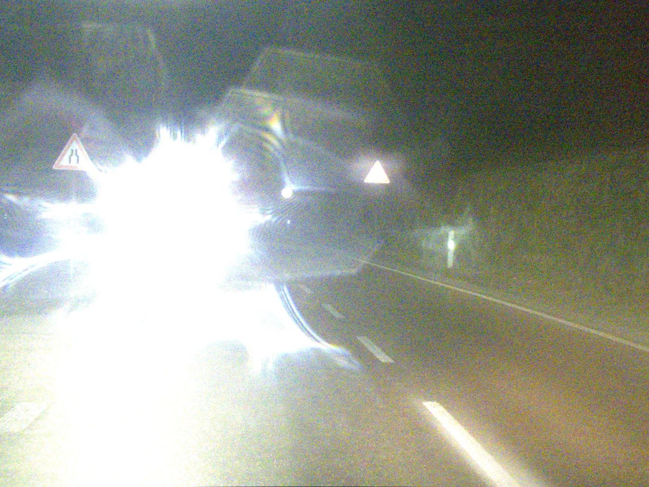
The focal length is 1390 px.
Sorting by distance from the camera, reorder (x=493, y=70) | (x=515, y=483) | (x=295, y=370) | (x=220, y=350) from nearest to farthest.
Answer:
1. (x=515, y=483)
2. (x=295, y=370)
3. (x=220, y=350)
4. (x=493, y=70)

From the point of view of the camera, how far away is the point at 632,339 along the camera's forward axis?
17048mm

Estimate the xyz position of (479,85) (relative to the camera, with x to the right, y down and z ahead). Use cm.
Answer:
(577, -581, 5175)

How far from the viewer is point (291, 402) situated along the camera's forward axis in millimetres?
11341

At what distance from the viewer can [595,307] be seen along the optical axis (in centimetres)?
2085

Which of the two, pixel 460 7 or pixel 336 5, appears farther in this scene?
pixel 460 7

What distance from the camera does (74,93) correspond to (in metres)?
28.0

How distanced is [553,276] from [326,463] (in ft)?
56.3

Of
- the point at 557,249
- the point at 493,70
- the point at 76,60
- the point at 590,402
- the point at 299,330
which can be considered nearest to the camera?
the point at 590,402

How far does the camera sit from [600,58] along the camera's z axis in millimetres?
37387

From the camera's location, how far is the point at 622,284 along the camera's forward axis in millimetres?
21550

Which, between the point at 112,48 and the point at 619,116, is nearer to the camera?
the point at 112,48

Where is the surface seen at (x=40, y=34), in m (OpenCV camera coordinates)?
(-5.67, -4.15, 27.66)

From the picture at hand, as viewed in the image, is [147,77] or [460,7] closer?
[147,77]

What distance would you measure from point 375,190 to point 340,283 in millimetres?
3289

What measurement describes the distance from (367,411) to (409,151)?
36.4 meters

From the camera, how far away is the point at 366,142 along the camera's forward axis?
4668cm

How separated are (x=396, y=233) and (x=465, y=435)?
37.1 meters

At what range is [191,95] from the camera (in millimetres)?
28193

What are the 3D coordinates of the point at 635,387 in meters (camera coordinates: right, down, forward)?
(2.77, 1.28, 12.45)

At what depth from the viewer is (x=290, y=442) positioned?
9.21 m

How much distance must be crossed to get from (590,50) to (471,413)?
28094 millimetres

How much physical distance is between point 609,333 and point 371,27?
29.6 meters
